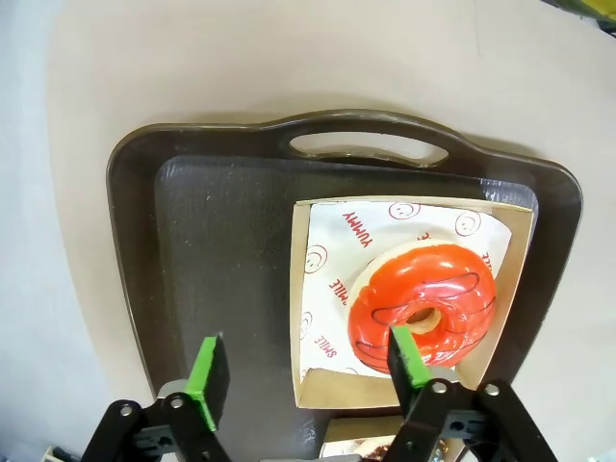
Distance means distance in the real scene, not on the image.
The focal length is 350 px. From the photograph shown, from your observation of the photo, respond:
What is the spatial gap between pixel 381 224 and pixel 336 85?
0.266 ft

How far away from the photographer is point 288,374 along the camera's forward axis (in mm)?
252

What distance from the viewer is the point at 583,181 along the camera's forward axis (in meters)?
0.191

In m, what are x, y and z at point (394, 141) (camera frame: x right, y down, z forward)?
(0.047, -0.051, 0.181)

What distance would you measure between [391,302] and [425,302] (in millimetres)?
19

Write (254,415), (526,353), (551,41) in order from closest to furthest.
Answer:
(551,41) → (526,353) → (254,415)

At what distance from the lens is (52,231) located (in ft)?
0.744

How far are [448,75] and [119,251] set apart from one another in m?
0.216

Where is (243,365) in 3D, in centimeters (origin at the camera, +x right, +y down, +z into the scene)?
(-4.9, 9.9, 24.9)

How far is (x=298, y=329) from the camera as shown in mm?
222

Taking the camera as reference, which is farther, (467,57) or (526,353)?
(526,353)

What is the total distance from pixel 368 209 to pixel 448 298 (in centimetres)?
6.6

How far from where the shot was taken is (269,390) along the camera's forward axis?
260mm

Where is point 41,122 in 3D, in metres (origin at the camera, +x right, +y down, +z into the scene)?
(-0.186, -0.079, 0.184)

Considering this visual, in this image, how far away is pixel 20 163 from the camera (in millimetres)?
197

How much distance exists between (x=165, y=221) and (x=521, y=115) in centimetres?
23.2

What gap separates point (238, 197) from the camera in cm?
19.9

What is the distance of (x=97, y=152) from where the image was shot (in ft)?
0.633

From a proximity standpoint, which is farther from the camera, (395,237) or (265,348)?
(265,348)

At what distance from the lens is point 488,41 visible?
162 millimetres

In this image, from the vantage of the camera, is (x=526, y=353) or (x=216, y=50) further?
(x=526, y=353)

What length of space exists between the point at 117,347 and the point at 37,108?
7.97 inches

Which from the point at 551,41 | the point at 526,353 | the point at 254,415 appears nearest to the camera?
the point at 551,41
